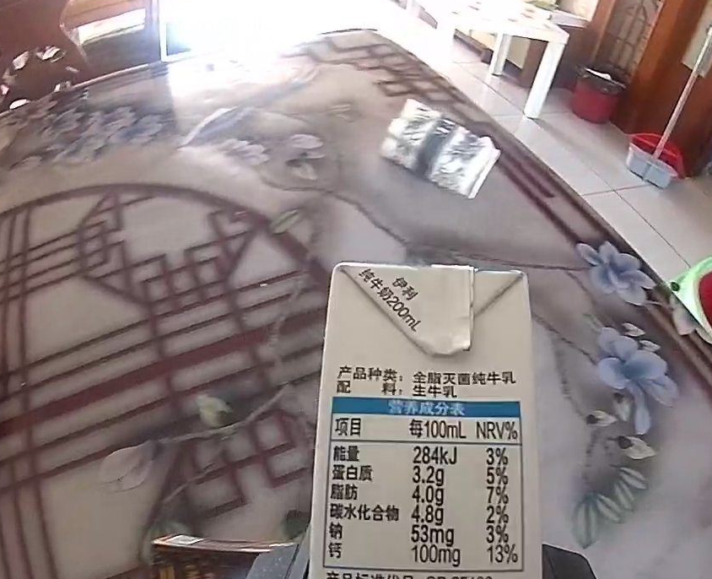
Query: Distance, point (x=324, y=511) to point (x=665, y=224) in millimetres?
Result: 2053 millimeters
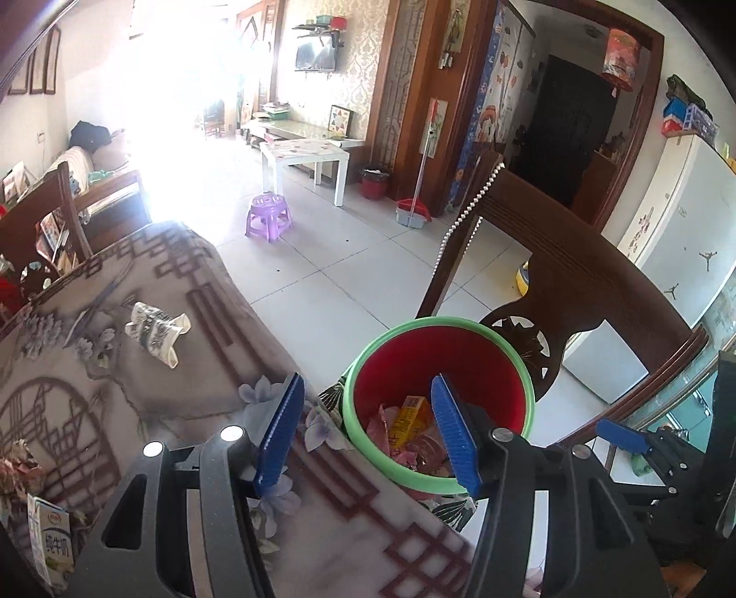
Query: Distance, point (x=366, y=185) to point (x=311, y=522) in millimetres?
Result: 2332 millimeters
